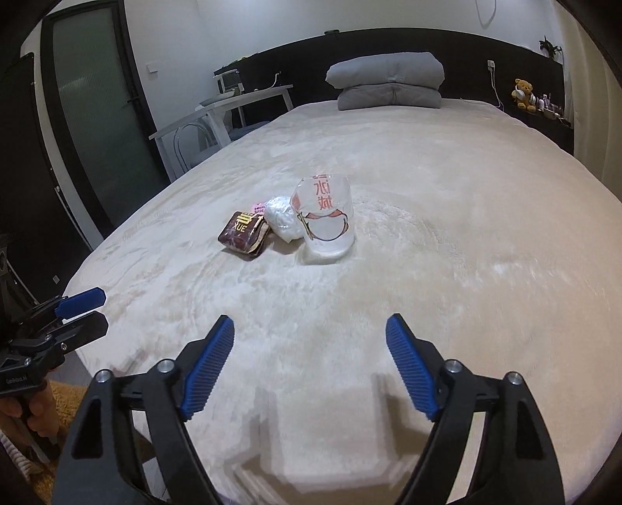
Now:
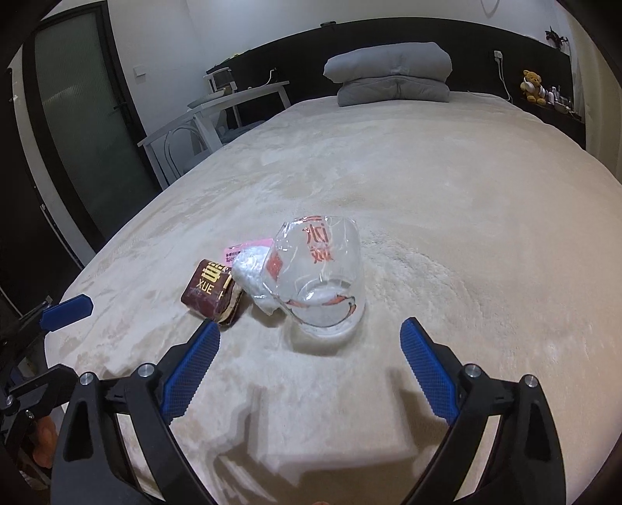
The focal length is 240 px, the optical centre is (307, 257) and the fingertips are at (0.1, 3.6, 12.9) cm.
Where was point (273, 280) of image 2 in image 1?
[295, 212]
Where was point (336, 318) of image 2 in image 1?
[336, 231]
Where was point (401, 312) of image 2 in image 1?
[379, 241]
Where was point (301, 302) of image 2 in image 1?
[315, 214]
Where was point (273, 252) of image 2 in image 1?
[295, 195]
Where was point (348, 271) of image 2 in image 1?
[344, 207]
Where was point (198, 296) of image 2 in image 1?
[233, 234]
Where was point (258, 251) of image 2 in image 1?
[283, 198]
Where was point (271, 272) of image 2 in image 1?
[293, 207]
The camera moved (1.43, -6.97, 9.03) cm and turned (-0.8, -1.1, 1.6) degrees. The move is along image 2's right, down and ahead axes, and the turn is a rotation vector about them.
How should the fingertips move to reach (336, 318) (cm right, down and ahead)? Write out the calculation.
Match in image 1: (336, 231)
Lens distortion: small
Without the rotation = (336, 231) rotated by (0.8, 1.1, -1.6) degrees = (340, 227)
Disparity in y = 227 - 318 = -91 px
Pixels from centre = 227 - 257 = -30 px
Depth = (focal length * move down - pixels from centre * move ahead) / disparity = (240 * (-6.97) - (-30) * 9.03) / (-91) = (-1672.8 - (-270.9)) / (-91) = -1401.9 / (-91) = 15.4 cm
Right of the camera = (x - centre x) * depth / focal length = (336 - 307) * 15.4 / 240 = 1.9 cm
Down from the camera = (y - centre y) * depth / focal length = (318 - 257) * 15.4 / 240 = 3.9 cm
Offset = (right, down, depth) - fingertips = (1.9, 3.9, 15.4) - (0.1, 3.6, 12.9) = (1.8, 0.3, 2.5) cm
Would closing now pinch that exact spot? no
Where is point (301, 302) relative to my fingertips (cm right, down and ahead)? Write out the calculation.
Match in image 1: (315, 214)
Lens distortion: small
Without the rotation = (315, 214) rotated by (0.8, 1.1, -1.6) degrees = (318, 210)
Disparity in y = 210 - 302 = -92 px
Pixels from centre = 210 - 257 = -47 px
Depth = (focal length * move down - pixels from centre * move ahead) / disparity = (240 * (-6.97) - (-47) * 9.03) / (-92) = (-1672.8 - (-424.41)) / (-92) = -1248.39 / (-92) = 13.6 cm
Right of the camera = (x - centre x) * depth / focal length = (301 - 307) * 13.6 / 240 = -0.3 cm
Down from the camera = (y - centre y) * depth / focal length = (302 - 257) * 13.6 / 240 = 2.5 cm
Offset = (right, down, depth) - fingertips = (-0.3, 2.5, 13.6) - (0.1, 3.6, 12.9) = (-0.4, -1.1, 0.7) cm
Would closing now pinch that exact spot? maybe
